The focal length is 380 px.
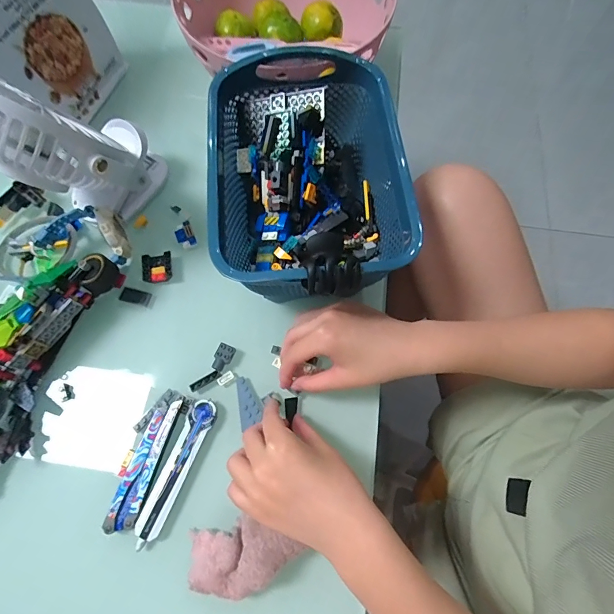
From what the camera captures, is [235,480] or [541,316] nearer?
[235,480]

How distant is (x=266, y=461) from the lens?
0.275 metres

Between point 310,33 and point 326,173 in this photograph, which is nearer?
point 326,173

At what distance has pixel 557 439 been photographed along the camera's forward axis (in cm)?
38.1

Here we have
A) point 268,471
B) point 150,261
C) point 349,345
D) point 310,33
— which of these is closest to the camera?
point 268,471

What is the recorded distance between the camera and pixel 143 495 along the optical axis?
0.325m

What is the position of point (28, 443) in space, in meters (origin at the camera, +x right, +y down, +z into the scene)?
(-0.252, 0.124, 0.342)

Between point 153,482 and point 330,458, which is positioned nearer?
point 330,458

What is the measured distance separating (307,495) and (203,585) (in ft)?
0.403

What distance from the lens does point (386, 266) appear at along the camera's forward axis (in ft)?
0.942

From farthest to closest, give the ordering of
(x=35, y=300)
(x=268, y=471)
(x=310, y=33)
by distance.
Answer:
(x=310, y=33) > (x=35, y=300) > (x=268, y=471)

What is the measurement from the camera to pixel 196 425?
1.138 feet

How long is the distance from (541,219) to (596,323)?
61.41 inches

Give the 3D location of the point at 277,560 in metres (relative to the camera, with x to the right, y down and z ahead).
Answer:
(-0.023, 0.195, 0.292)

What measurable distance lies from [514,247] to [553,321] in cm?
10.5

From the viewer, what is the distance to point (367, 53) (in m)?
0.428

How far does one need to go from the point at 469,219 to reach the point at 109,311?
1.300 ft

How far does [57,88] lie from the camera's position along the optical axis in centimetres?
45.5

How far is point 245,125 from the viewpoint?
400 mm

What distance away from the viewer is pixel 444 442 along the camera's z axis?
1.691ft

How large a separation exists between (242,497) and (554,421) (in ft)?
1.052

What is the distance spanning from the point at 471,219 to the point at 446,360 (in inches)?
7.00

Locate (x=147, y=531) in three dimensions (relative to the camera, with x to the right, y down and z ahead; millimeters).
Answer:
(-135, 189, 319)
